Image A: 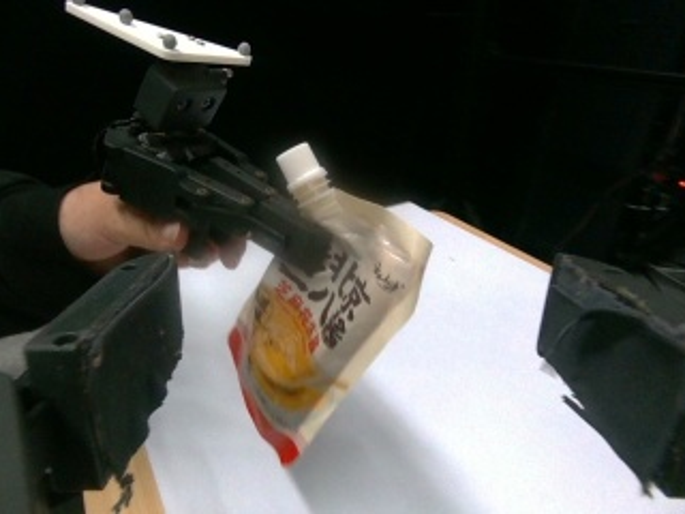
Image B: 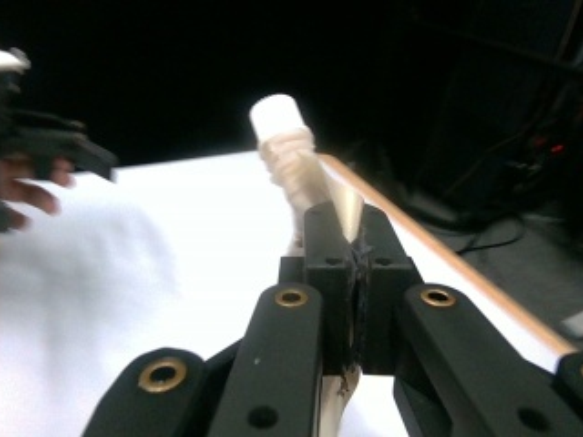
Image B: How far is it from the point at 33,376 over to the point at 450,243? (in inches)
60.9

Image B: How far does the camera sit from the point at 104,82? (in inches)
41.9

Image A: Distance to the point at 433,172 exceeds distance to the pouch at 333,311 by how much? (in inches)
57.1

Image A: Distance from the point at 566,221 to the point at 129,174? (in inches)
63.2

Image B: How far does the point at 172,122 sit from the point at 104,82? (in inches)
8.5

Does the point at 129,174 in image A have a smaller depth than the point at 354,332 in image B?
No

